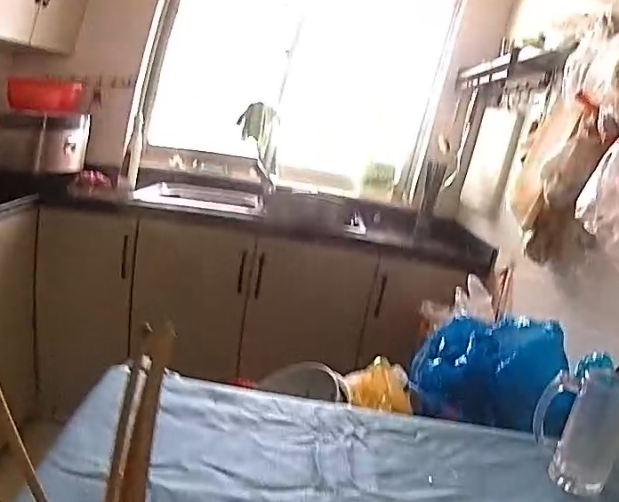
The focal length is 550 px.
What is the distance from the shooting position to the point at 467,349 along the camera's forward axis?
93.5cm

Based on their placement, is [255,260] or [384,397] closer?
[384,397]

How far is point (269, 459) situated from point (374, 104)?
71.12 inches

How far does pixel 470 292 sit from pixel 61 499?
3.796 ft

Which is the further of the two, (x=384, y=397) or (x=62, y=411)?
(x=62, y=411)

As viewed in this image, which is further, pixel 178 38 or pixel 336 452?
pixel 178 38

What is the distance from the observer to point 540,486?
1.900 feet

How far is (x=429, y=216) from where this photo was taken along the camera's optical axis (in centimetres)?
204.9

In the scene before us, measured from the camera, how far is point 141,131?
2019 millimetres

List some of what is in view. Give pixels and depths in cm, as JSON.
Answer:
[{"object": "blue cloth", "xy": [285, 480], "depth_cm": 52.6}]

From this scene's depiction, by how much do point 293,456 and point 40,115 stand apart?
1.392m

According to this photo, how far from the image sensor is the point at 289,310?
1641mm

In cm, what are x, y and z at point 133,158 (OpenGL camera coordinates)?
(-62.4, 34.5, -185.5)

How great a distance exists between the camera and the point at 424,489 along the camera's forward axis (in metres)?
0.543

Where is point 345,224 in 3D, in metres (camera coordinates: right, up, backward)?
(0.113, 0.085, -1.759)

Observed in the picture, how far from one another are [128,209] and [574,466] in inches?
54.72

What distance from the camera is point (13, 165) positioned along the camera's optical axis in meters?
1.524

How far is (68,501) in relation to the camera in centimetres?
43.0
